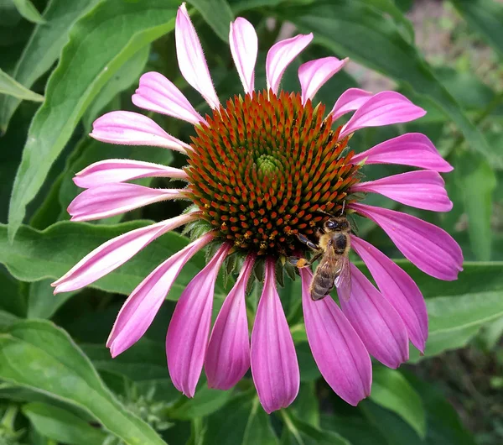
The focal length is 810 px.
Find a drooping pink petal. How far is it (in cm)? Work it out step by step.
Position in the image: (193, 327)
Edges: (178, 390), (225, 243)
Span in the image = √((225 − 178)² + (390 − 243)²) = 154 px
Real span ≈ 2.5 cm
Depth = focal length × real span / span in the image = 810 × 2.5 / 154 = 13.1 cm
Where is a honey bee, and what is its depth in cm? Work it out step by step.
Position in the image: (330, 259)
Edges: (324, 297), (334, 217)
Span in the image = √((334 − 324)² + (297 − 217)²) = 81 px
Real span ≈ 1.4 cm
Depth = focal length × real span / span in the image = 810 × 1.4 / 81 = 14.0 cm
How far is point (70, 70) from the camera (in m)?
0.142
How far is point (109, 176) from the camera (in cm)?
14.1
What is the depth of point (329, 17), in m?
0.175
